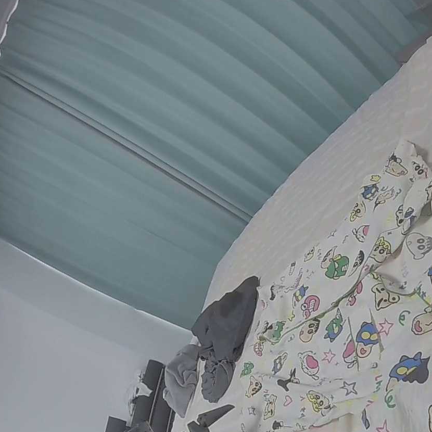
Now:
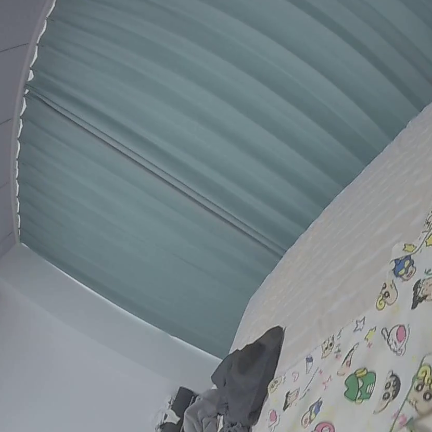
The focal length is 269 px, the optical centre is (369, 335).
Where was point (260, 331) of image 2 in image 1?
[236, 283]
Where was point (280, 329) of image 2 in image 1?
[255, 278]
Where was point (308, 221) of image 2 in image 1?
[274, 187]
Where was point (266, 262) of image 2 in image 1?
[233, 229]
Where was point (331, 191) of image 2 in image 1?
[297, 158]
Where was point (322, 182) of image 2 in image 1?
[289, 151]
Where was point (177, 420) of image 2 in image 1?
[149, 390]
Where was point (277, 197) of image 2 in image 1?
[244, 165]
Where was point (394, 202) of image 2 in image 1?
[356, 165]
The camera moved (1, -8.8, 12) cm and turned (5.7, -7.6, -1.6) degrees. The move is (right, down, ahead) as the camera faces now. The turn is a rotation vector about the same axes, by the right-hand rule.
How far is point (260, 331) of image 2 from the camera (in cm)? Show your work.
In image 1: (236, 283)
Lens distortion: too large to triangulate
Estimated depth ≈ 100.0 cm
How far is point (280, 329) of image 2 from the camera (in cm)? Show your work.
In image 1: (255, 278)
Lens distortion: too large to triangulate
Estimated depth ≈ 76.6 cm
